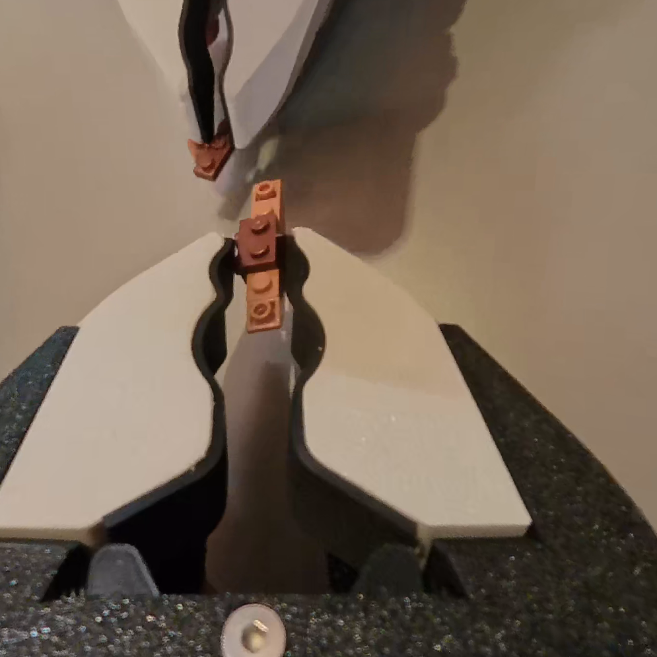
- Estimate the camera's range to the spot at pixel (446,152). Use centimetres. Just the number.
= 18
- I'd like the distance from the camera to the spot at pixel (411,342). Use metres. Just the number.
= 0.09
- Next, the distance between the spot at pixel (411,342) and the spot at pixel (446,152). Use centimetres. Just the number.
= 10
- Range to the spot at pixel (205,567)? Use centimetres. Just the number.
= 15
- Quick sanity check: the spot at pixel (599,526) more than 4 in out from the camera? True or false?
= false
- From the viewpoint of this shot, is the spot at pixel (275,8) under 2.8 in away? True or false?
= false
